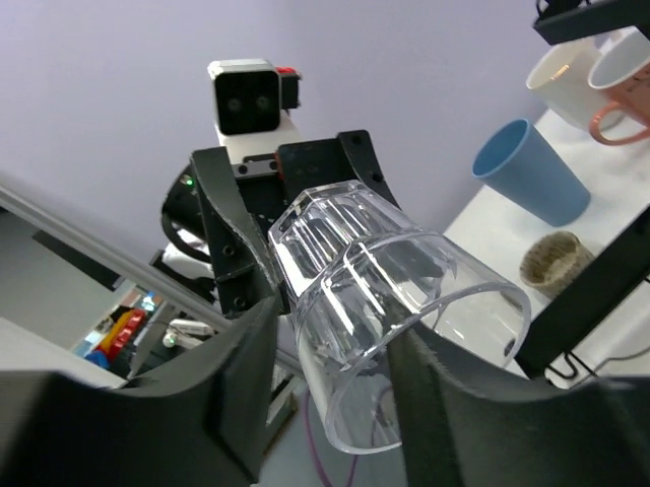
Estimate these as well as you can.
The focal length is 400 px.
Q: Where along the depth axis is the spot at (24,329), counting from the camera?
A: 275.0 centimetres.
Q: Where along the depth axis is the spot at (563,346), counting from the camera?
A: 36.3 centimetres.
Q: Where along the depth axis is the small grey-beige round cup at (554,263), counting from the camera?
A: 46.1 centimetres.
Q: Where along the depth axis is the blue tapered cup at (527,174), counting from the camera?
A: 45.4 centimetres.
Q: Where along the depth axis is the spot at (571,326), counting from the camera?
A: 35.5 centimetres.
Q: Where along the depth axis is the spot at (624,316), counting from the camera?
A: 35.4 centimetres.
